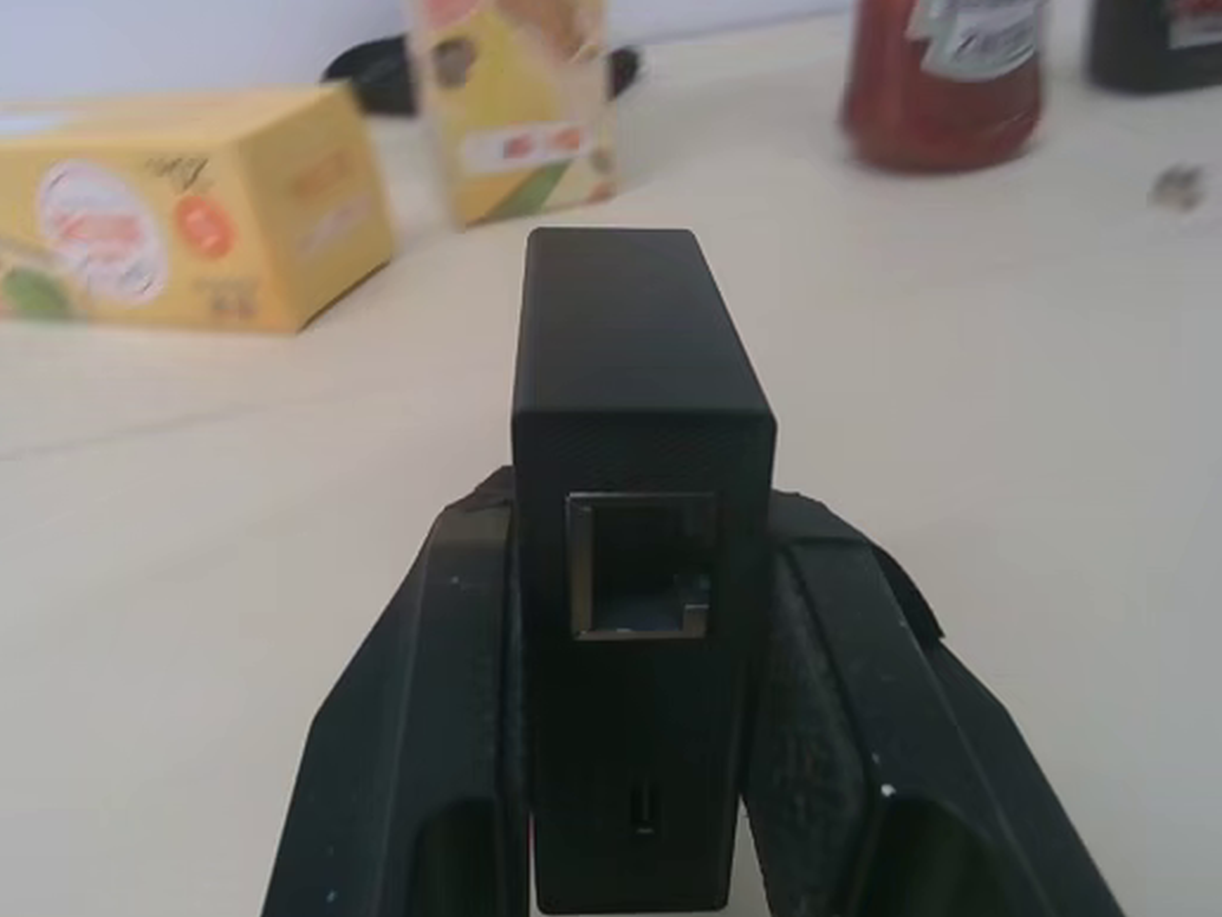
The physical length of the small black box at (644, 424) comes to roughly 3 inches.
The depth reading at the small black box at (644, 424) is 3 inches.
